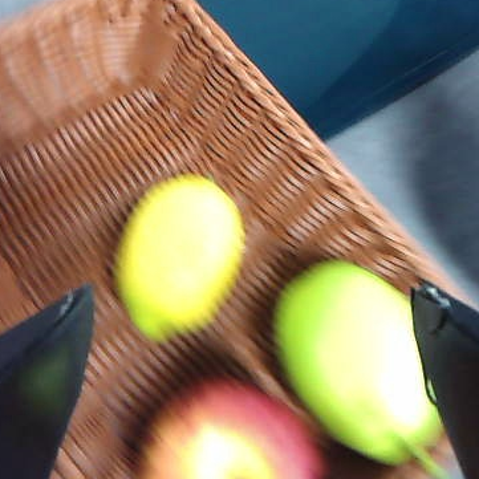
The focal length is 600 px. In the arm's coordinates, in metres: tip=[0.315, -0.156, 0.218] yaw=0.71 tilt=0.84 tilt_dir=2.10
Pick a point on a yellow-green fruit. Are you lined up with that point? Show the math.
Yellow-green fruit: at (358, 361)
Going straight down, the gripper lands at: (194, 391)
Gap right in the image ≈ 0.069 m
Gap up in the image ≈ 0.013 m
Image right, in the arm's axes = (cos(yaw), sin(yaw)) = (cos(0.71), sin(0.71)) = (0.758, 0.652)
Image up, in the arm's axes = (-sin(yaw), cos(yaw)) = (-0.652, 0.758)
Move = gap right × image right + gap up × image up = 0.069 × (0.758, 0.652) + 0.013 × (-0.652, 0.758) = (0.044, 0.055) m
Target = tip + move = (0.315, -0.156) + (0.044, 0.055) = (0.359, -0.101) m
Length of the move = √(0.044² + 0.055²) = 0.070 m
Lined up (within 0.02 m)? 0.070 ≥ 0.02, so no
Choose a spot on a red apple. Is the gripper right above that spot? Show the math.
Red apple: at (226, 453)
Going straight down, the gripper lands at: (194, 391)
Gap right in the image ≈ 0.013 m
Gap up in the image ≈ -0.023 m
Image right, in the arm's axes = (cos(yaw), sin(yaw)) = (cos(0.71), sin(0.71)) = (0.758, 0.652)
Image up, in the arm's axes = (-sin(yaw), cos(yaw)) = (-0.652, 0.758)
Move = gap right × image right + gap up × image up = 0.013 × (0.758, 0.652) + (-0.023) × (-0.652, 0.758) = (0.025, -0.009) m
Target = tip + move = (0.315, -0.156) + (0.025, -0.009) = (0.340, -0.165) m
Length of the move = √(0.025² + (-0.009)²) = 0.027 m
Lined up (within 0.02 m)? 0.027 ≥ 0.02, so no
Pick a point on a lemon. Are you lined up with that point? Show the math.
Lemon: at (181, 254)
Going straight down, the gripper lands at: (194, 391)
Gap right in the image ≈ -0.008 m
Gap up in the image ≈ 0.062 m
Image right, in the arm's axes = (cos(yaw), sin(yaw)) = (cos(0.71), sin(0.71)) = (0.758, 0.652)
Image up, in the arm's axes = (-sin(yaw), cos(yaw)) = (-0.652, 0.758)
Move = gap right × image right + gap up × image up = -0.008 × (0.758, 0.652) + 0.062 × (-0.652, 0.758) = (-0.046, 0.042) m
Target = tip + move = (0.315, -0.156) + (-0.046, 0.042) = (0.269, -0.114) m
Length of the move = √((-0.046)² + 0.042²) = 0.062 m
Lined up (within 0.02 m)? 0.062 ≥ 0.02, so no
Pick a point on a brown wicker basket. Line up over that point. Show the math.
Brown wicker basket: at (21, 102)
Going straight down, the gripper lands at: (194, 391)
Gap right in the image ≈ -0.099 m
Gap up in the image ≈ 0.158 m
Image right, in the arm's axes = (cos(yaw), sin(yaw)) = (cos(0.71), sin(0.71)) = (0.758, 0.652)
Image up, in the arm's axes = (-sin(yaw), cos(yaw)) = (-0.652, 0.758)
Move = gap right × image right + gap up × image up = -0.099 × (0.758, 0.652) + 0.158 × (-0.652, 0.758) = (-0.178, 0.055) m
Target = tip + move = (0.315, -0.156) + (-0.178, 0.055) = (0.137, -0.101) m
Length of the move = √((-0.178)² + 0.055²) = 0.186 m
Already lined up (within 0.02 m)? 0.186 ≥ 0.02, so no
